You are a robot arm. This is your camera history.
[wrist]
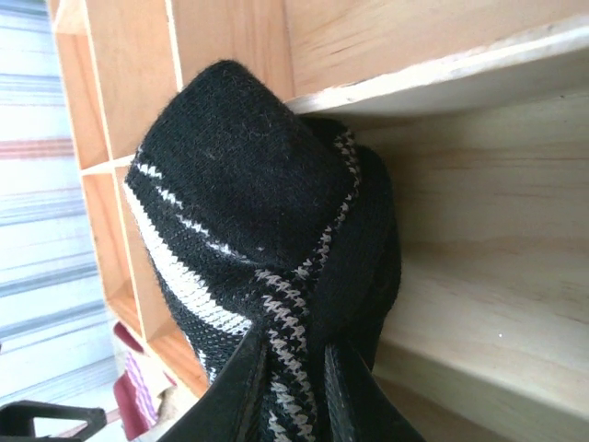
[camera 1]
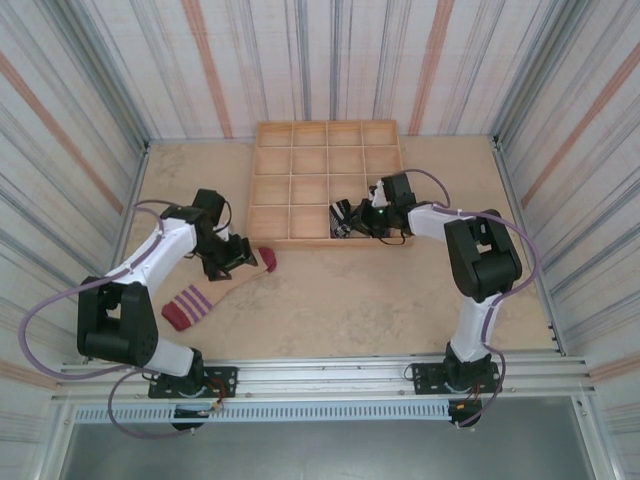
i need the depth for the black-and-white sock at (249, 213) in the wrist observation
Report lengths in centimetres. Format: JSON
{"estimate_cm": 8}

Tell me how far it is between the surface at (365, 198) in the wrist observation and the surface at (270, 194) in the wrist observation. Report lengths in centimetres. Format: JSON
{"estimate_cm": 2}

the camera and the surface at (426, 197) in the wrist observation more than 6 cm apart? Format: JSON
{"estimate": true}

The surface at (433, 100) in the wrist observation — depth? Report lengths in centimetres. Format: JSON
{"estimate_cm": 7}

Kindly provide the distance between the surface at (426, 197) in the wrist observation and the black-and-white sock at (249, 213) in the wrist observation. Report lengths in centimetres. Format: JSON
{"estimate_cm": 6}

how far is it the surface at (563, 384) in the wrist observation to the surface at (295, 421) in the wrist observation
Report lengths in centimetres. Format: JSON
{"estimate_cm": 6}

